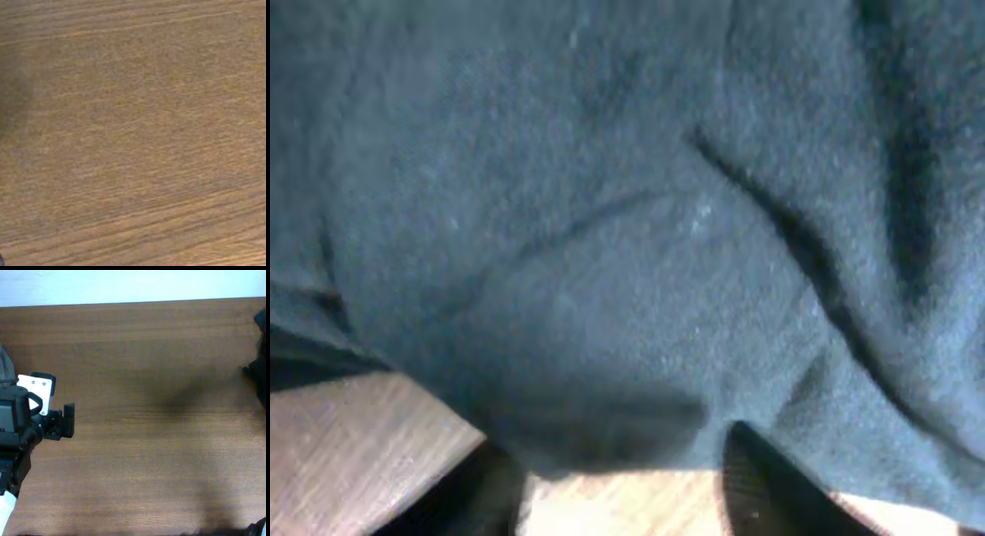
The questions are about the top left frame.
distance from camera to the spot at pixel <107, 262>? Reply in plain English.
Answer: Looks like 31.8 cm.
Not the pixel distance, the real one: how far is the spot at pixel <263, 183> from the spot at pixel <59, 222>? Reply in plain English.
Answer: About 13.5 cm apart.
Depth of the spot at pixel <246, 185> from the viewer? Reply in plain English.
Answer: It's 31.4 cm away.
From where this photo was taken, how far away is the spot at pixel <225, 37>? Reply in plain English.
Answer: Approximately 35.3 cm.
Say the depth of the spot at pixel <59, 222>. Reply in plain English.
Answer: 33.3 cm.
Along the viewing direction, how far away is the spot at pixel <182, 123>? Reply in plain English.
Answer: Maybe 33.8 cm.
